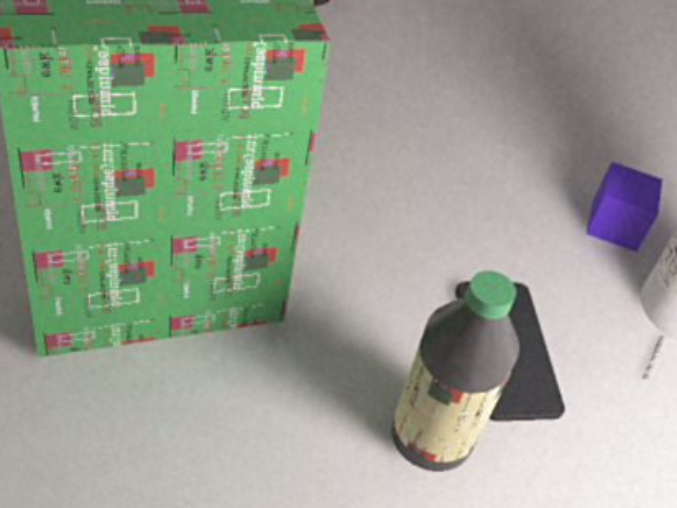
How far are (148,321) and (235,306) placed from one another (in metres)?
0.065

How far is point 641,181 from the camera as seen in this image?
888 millimetres

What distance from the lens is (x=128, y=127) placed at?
58.8cm

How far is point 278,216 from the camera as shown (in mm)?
682

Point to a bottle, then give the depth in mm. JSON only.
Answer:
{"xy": [457, 375], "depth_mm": 614}

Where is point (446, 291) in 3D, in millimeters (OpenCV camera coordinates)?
(95, 33, 826)

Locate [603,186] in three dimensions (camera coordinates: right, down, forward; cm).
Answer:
(25.6, -6.6, 89.4)

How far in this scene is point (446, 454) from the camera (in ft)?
2.240

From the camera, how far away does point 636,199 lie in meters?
0.869

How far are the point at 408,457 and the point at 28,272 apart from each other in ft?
0.962

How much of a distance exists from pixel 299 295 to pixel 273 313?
0.042 m

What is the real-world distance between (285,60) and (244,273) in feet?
0.633

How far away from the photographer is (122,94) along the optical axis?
22.39 inches

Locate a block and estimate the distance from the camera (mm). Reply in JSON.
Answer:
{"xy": [625, 206], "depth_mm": 867}

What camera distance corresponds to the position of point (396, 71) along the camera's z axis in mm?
1032

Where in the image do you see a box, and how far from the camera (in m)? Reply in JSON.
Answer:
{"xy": [156, 153], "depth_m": 0.609}

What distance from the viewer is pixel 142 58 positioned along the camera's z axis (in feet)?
1.818
